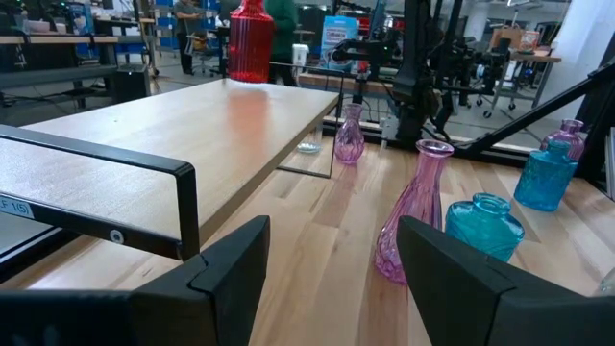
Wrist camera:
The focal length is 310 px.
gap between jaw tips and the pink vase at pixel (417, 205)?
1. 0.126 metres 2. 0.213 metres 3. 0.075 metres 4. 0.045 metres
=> 2
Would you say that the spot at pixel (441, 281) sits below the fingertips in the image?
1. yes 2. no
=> 1
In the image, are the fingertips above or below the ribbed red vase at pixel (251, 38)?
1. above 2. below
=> 2
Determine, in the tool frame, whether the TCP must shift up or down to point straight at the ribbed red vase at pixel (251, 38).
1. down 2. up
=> 2
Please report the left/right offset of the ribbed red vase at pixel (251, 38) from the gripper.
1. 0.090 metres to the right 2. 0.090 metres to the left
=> 2
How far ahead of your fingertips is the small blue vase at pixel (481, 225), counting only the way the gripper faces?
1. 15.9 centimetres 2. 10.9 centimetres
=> 1
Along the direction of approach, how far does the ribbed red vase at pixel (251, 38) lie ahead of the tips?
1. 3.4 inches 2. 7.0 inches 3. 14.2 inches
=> 3
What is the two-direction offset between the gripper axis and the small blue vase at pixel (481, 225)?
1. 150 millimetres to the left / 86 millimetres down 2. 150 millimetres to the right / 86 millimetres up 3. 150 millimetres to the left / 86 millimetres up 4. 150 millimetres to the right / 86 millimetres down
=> 4
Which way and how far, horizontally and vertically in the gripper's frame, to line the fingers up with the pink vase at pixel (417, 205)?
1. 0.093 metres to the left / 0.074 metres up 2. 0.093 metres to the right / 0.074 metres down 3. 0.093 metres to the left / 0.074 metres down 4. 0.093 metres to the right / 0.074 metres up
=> 2
